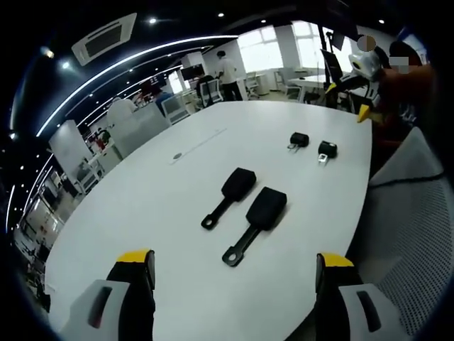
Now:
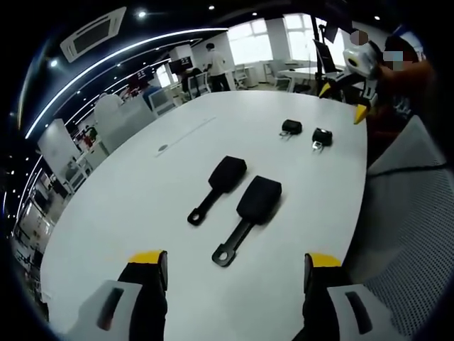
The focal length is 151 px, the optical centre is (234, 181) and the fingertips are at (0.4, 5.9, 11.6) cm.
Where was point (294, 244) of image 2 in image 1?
[299, 248]
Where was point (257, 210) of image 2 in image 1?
[264, 217]
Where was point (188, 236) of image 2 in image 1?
[200, 239]
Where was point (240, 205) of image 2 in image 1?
[249, 213]
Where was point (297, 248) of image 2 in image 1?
[302, 252]
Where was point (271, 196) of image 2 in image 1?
[277, 205]
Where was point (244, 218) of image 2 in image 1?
[252, 224]
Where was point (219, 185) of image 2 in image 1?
[231, 194]
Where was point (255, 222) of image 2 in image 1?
[262, 228]
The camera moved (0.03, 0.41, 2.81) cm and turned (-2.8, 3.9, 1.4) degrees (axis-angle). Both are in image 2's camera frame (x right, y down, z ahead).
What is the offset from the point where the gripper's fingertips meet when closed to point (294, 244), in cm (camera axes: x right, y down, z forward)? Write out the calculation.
In image 1: (299, 248)
Lens distortion: too large to triangulate
Depth by eye ≈ 19.1 cm
Right of the camera ≈ 8.7 cm
Down from the camera ≈ 8.9 cm
Offset = (right, down, depth) − fingertips = (8.7, 8.9, 19.1) − (0.4, 5.9, 11.6) = (8.3, 3.0, 7.5) cm
Would closing now pinch that exact spot? no
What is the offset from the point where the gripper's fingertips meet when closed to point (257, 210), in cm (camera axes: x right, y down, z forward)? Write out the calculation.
In image 1: (264, 217)
Lens distortion: small
With the camera's turn undone = (264, 217) rotated by (2.8, -3.9, -1.4) degrees = (254, 208)
Shift in x = 254 − 257 = -3 px, too small to triangulate
Depth by eye ≈ 21.8 cm
Right of the camera ≈ 3.5 cm
Down from the camera ≈ 4.1 cm
Offset = (right, down, depth) − fingertips = (3.5, 4.1, 21.8) − (0.4, 5.9, 11.6) = (3.1, -1.8, 10.2) cm
Would closing now pinch that exact spot? no
